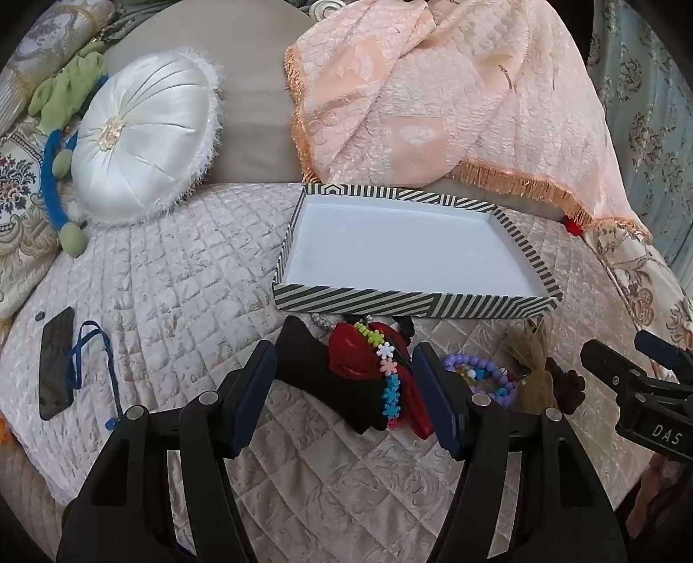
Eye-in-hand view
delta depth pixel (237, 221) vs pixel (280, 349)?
Approx. 19.1 centimeters.
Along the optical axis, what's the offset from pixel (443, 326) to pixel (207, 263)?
Approx. 5.5 centimeters.
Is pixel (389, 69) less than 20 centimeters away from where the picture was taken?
No.
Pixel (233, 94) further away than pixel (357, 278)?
Yes.
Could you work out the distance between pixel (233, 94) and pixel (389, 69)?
Approx. 30.4 centimeters.
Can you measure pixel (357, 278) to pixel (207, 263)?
Approx. 19.5 centimeters.
